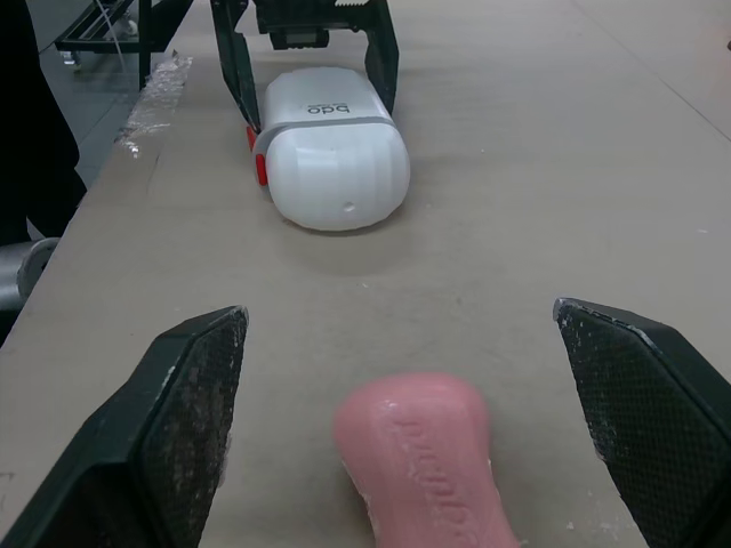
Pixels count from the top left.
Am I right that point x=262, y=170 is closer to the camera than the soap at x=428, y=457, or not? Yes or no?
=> No.
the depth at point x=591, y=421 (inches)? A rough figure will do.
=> 3 inches or so.
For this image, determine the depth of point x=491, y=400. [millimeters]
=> It's 171 millimeters away.
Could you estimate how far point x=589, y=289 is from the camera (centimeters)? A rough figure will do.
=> 22 centimeters.
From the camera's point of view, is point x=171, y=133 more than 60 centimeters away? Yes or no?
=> No.
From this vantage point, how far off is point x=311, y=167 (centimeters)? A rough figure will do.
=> It's about 20 centimeters away.
